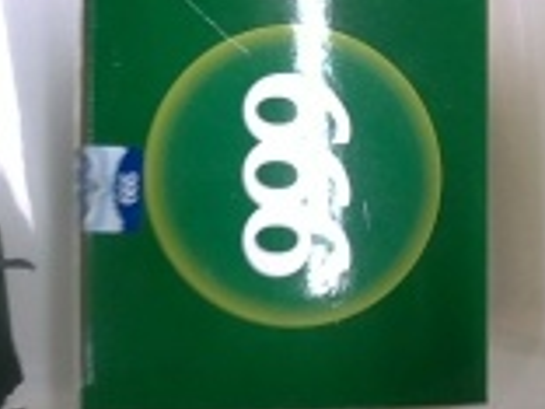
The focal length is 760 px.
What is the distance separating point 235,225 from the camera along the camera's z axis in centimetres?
13.8

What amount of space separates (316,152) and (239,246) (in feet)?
0.07

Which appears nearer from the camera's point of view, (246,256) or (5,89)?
(246,256)

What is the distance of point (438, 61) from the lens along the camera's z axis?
14.4 centimetres

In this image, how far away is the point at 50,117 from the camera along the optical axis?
20.6 cm

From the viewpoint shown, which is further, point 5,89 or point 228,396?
point 5,89

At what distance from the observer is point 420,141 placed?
14.3 centimetres

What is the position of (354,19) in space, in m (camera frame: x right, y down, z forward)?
(0.015, -0.035, 0.143)

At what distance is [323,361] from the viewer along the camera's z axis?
0.455ft

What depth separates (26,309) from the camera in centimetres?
20.3

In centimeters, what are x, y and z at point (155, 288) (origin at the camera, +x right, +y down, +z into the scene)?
(-2.1, 1.5, 13.6)

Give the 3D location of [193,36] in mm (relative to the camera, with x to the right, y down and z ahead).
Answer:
(-14, -30, 139)

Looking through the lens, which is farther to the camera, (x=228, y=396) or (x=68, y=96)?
(x=68, y=96)

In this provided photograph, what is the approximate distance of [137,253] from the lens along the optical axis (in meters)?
0.14

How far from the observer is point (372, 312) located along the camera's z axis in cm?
14.0

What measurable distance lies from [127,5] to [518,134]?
12.8 cm

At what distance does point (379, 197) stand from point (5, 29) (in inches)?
4.78

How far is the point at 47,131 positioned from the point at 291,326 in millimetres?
103

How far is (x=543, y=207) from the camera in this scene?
219mm

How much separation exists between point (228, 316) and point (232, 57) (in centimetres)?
4.7
